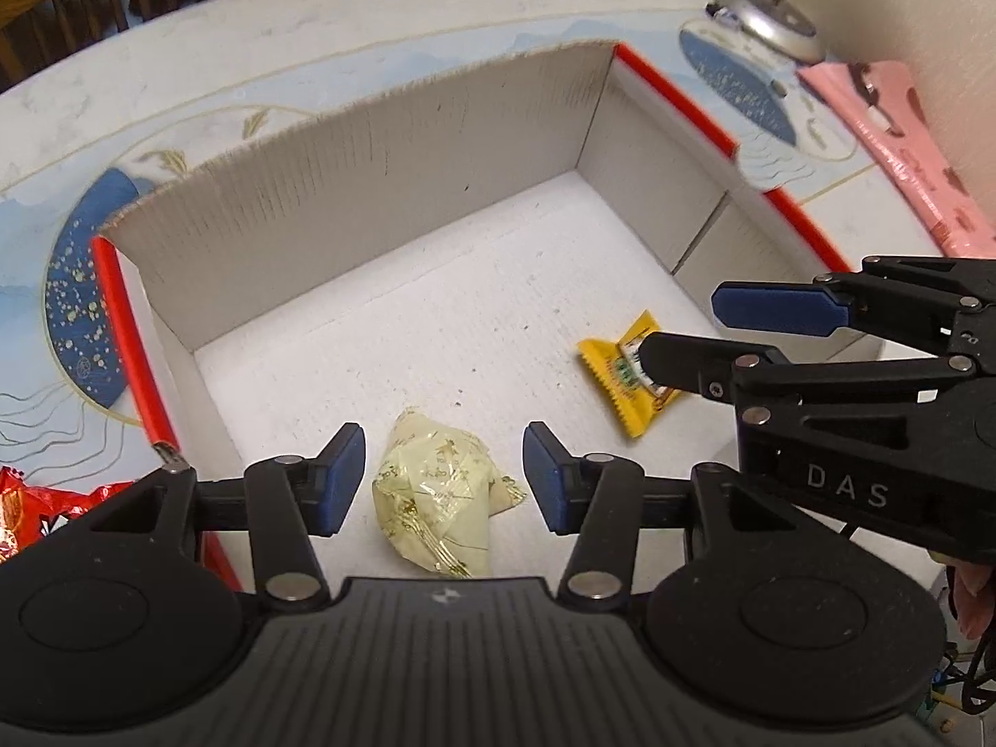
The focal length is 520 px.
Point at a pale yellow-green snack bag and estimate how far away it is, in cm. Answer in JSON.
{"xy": [441, 504], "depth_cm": 17.3}
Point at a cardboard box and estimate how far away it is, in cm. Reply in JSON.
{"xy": [381, 184], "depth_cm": 24.6}
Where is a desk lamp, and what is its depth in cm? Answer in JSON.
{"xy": [766, 18], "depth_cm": 48.8}
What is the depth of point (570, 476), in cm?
10.3
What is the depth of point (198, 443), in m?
0.16
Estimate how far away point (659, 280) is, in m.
0.30
